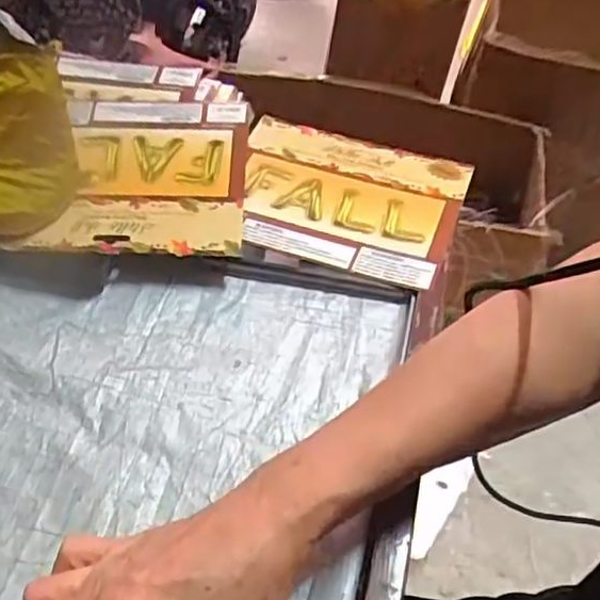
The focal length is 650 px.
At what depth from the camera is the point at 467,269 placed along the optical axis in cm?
103.6

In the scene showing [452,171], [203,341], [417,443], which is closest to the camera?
[417,443]

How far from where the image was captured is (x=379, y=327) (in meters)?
0.473

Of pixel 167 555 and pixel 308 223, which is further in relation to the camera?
pixel 308 223

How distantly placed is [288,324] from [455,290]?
629 millimetres

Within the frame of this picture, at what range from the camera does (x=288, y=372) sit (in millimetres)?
438

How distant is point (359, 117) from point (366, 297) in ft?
2.766

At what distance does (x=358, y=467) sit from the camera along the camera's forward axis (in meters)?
0.300

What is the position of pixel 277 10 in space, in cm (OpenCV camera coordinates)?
(-8.0, -86.2, 209.4)

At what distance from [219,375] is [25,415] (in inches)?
5.10

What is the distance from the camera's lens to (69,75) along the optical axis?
569 millimetres

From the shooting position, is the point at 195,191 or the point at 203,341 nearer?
the point at 203,341

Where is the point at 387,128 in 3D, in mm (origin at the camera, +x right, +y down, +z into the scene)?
(151, -302, 1251)

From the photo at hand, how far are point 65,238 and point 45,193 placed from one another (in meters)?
0.049

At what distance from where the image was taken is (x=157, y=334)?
0.447 metres

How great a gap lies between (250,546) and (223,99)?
1.325 feet

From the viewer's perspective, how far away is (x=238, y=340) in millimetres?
452

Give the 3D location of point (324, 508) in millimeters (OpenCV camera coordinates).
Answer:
(11, 95, 286)

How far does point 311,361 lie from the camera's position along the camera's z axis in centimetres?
44.5

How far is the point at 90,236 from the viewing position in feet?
1.556

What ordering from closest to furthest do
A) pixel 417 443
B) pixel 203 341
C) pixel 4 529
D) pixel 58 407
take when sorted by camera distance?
pixel 417 443
pixel 4 529
pixel 58 407
pixel 203 341

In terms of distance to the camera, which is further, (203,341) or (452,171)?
(452,171)

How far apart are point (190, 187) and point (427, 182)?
202mm
